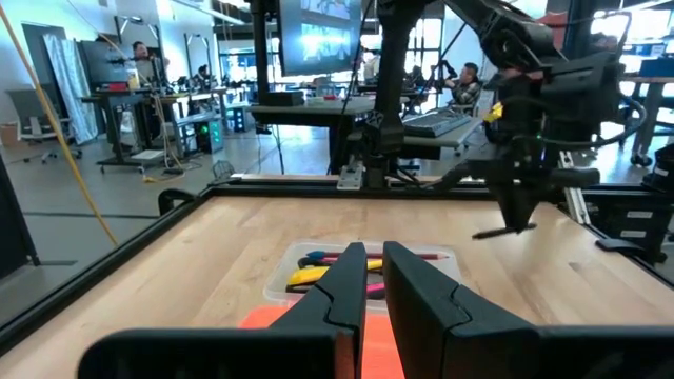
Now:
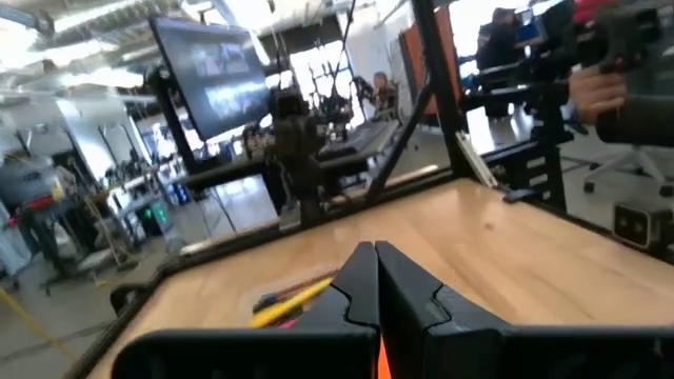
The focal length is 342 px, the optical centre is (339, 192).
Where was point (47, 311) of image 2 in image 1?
[97, 186]
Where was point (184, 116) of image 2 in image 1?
[274, 47]
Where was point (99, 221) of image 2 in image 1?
[161, 122]
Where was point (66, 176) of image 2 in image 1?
[146, 71]
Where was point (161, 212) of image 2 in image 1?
[216, 132]
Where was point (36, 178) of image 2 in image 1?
[120, 64]
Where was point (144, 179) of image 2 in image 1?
[210, 97]
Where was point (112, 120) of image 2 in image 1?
[198, 31]
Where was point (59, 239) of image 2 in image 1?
[123, 127]
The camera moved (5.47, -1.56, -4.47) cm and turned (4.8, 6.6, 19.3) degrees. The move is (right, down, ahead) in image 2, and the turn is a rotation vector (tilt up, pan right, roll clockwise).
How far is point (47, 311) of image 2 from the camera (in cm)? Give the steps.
Same point in image 1: (97, 186)
Lens distortion: small
Without the rotation = (97, 186) rotated by (-4.8, -6.6, -19.3) degrees = (48, 311)
Parallax in x = 48 - 47 = 1 px, too small to triangulate
Depth by eye ≈ 325.3 cm
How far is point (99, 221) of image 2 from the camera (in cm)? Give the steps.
Same point in image 1: (161, 122)
Lens distortion: small
Without the rotation = (161, 122) rotated by (-4.8, -6.6, -19.3) degrees = (100, 220)
Parallax in x = 100 - 99 = 1 px, too small to triangulate
Depth by eye ≈ 390.9 cm
